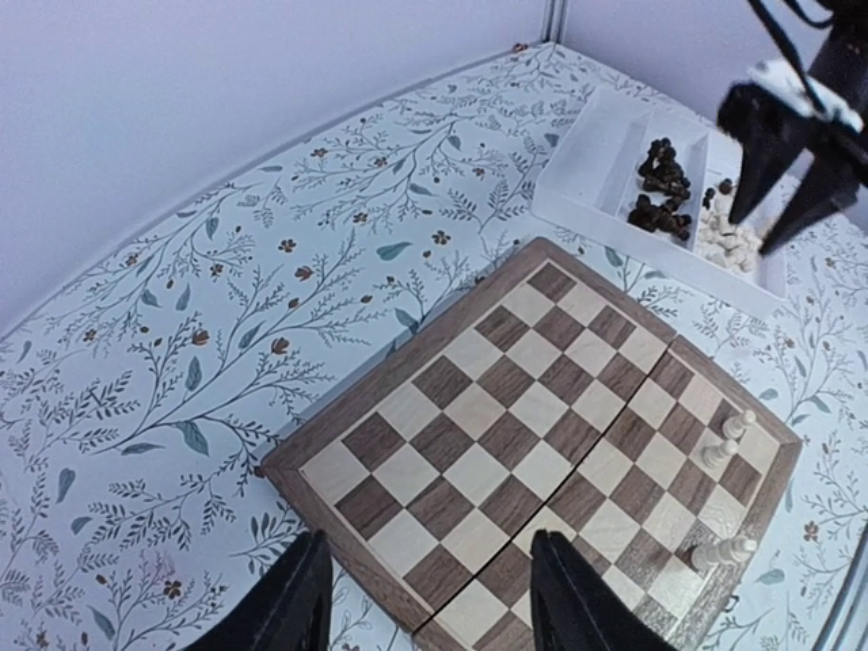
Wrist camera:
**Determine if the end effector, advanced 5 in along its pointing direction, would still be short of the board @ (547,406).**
yes

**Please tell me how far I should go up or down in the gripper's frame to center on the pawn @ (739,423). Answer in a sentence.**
For the arm to point straight at the pawn @ (739,423), its up/down shift in gripper coordinates is 3.9 in down.

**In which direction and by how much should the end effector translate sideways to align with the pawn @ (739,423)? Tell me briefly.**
About 8.7 in to the right.

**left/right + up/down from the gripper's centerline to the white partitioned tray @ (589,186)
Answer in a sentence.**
Move the gripper 6.6 in to the right and 0.7 in up.

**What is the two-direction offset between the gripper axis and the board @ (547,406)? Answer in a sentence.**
The alignment correction needed for the board @ (547,406) in the gripper's frame is 3.0 in to the right and 3.7 in down.

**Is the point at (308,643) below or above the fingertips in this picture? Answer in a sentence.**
In the picture, the point at (308,643) is below the fingertips.

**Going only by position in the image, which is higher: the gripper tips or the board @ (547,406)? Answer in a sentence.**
In the image, the board @ (547,406) appears higher than the gripper tips.

